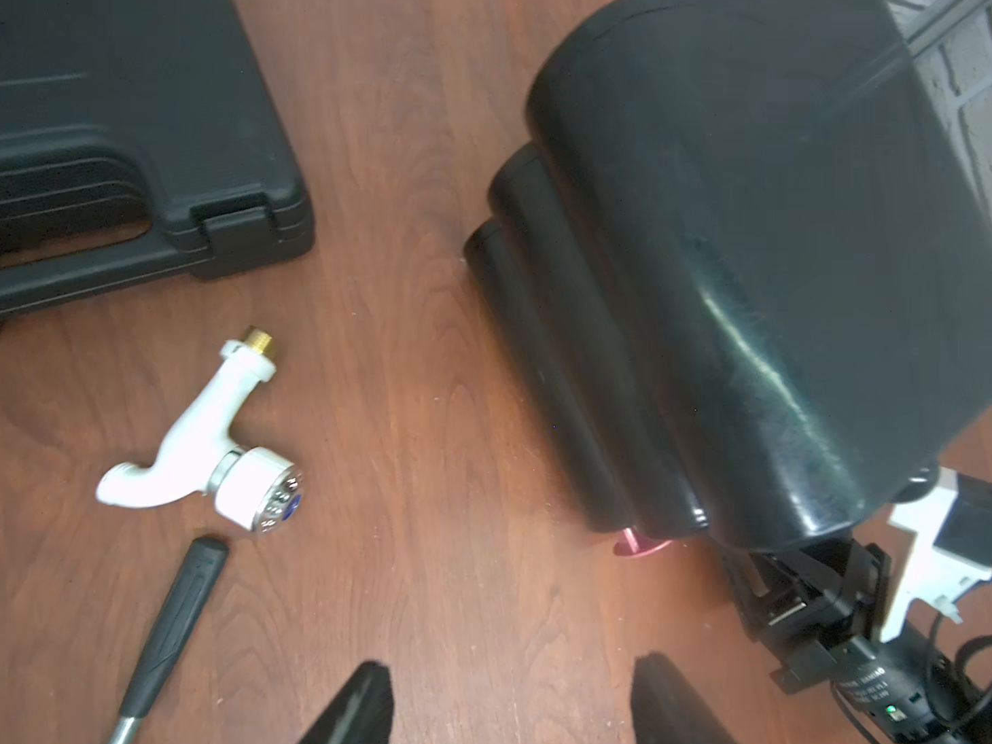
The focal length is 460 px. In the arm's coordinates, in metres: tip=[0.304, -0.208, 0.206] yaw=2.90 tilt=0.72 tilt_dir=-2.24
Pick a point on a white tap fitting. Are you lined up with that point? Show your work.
White tap fitting: at (191, 431)
Spot straight below the gripper: (406, 556)
Offset right in the image ≈ -0.113 m
Offset up in the image ≈ 0.066 m
Image right, in the arm's axes = (cos(yaw), sin(yaw)) = (cos(2.90), sin(2.90)) = (-0.971, 0.239)
Image up, in the arm's axes = (-sin(yaw), cos(yaw)) = (-0.239, -0.971)
Move = offset right · image right + offset up · image up = -0.113 · (-0.971, 0.239) + 0.066 · (-0.239, -0.971) = (0.094, -0.091) m
Goal = tip + move = (0.304, -0.208) + (0.094, -0.091) = (0.398, -0.299) m
Length of the move = √(0.094² + (-0.091)²) = 0.131 m
Lined up (within 0.02 m)? 0.131 ≥ 0.02, so no
